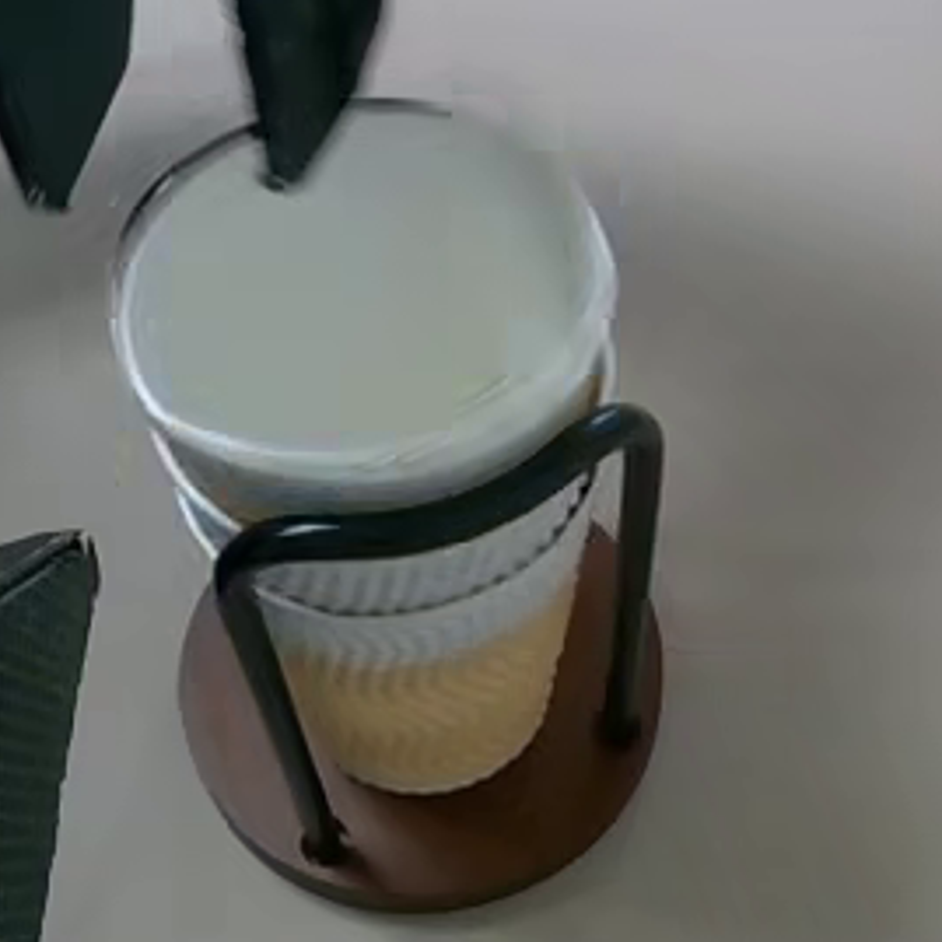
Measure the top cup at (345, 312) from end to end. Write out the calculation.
Actual size ≈ 6.9 cm
Edges: (124, 366), (607, 249)
Size in the image = √((607 - 124)² + (366 - 249)²) = 497 px
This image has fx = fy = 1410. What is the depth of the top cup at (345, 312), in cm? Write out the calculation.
Depth = focal length · actual size / size in the image = 1410 · 6.9 / 497 = 19.6 cm
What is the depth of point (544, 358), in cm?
18.9
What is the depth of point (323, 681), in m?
0.235
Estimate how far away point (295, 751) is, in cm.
24.2
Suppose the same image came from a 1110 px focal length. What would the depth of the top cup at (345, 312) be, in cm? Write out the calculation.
Depth = focal length · actual size / size in the image = 1110 · 6.9 / 497 = 15.4 cm
